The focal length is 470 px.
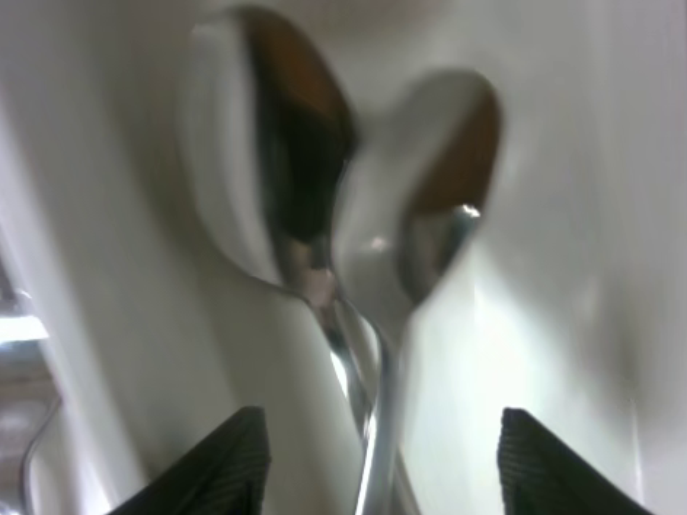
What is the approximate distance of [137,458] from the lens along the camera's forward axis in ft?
0.27

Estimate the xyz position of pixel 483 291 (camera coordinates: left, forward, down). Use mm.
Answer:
(-43, 142, 10)

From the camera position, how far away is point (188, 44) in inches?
4.32

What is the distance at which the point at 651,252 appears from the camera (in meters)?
0.15

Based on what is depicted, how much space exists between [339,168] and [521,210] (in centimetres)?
6.2

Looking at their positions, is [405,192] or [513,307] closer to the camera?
[405,192]

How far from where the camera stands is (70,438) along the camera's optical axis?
0.12 m

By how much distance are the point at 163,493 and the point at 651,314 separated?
165 mm

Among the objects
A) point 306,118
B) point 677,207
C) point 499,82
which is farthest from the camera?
point 677,207

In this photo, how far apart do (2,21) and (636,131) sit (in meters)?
0.16

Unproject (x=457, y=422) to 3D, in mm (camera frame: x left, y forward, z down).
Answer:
(-36, 147, 52)

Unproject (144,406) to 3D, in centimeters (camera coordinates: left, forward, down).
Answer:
(3.6, 8.8, 2.7)

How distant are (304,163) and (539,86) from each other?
0.251ft

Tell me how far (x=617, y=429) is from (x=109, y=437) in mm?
166

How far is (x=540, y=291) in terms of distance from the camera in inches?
5.75

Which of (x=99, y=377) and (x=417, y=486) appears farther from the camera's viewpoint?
(x=417, y=486)

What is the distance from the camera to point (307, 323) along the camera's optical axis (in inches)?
5.06

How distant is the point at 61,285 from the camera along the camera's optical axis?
0.07 meters

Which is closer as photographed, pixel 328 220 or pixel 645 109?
pixel 328 220

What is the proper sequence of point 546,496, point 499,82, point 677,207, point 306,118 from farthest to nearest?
point 677,207, point 499,82, point 306,118, point 546,496

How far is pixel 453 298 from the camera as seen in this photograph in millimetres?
141

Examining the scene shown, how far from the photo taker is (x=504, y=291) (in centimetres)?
14.4

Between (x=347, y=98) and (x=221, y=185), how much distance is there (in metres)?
0.04
